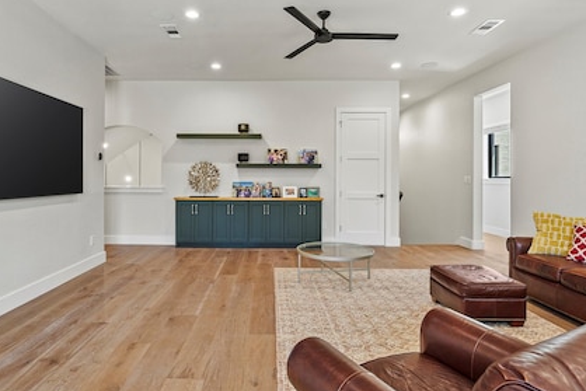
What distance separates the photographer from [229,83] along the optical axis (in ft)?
20.9

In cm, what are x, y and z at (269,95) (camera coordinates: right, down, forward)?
(-43, -173, 646)

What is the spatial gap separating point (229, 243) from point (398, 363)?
4.79 m

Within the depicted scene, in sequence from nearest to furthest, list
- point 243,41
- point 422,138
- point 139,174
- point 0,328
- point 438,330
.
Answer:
point 438,330 → point 0,328 → point 243,41 → point 139,174 → point 422,138

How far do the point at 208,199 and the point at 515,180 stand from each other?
447cm

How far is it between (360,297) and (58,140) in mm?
3428

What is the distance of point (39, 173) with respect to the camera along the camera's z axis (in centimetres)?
342

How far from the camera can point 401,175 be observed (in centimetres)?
930

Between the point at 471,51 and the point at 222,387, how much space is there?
16.5 feet

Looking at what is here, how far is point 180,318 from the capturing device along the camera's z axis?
310 cm

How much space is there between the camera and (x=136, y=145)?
21.2 feet

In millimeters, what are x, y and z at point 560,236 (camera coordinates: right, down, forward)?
(2466, 368, 3792)

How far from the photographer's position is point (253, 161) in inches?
256

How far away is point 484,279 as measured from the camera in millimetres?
3196

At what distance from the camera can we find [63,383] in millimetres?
2111

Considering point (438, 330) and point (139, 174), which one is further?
point (139, 174)

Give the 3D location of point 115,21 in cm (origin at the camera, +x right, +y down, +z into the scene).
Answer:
(-190, -186, 382)

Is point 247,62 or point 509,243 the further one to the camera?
point 247,62

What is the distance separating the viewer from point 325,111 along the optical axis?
6.57 meters

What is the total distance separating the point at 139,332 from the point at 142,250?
10.9ft

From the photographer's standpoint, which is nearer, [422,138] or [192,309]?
[192,309]

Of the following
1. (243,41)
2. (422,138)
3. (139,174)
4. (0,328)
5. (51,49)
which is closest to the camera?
(0,328)

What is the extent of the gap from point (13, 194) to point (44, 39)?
5.35 ft
